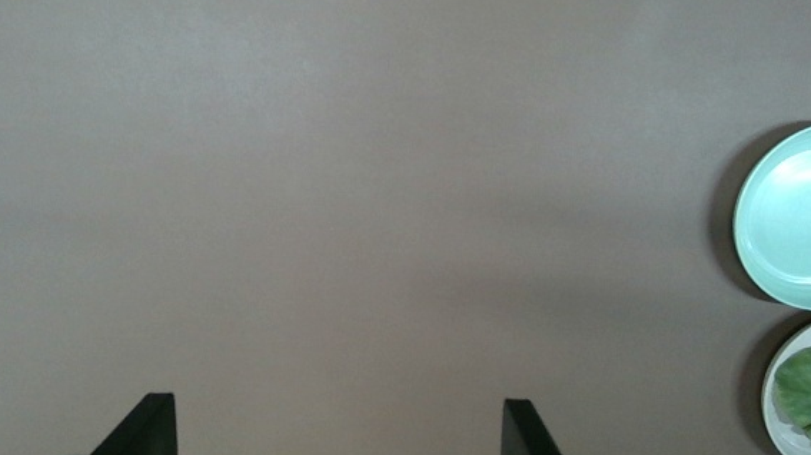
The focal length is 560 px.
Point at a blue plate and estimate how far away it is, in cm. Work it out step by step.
Location: (781, 206)
Opposite edges: (780, 143), (780, 301)
Span in pixels = 301 - 143 = 158 px
True span ≈ 16.6 cm
Distance = focal length · true span / span in pixels = 560 · 16.6 / 158 = 58.8 cm
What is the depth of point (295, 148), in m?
0.589
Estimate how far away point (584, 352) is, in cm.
61.8
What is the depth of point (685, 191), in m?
0.586
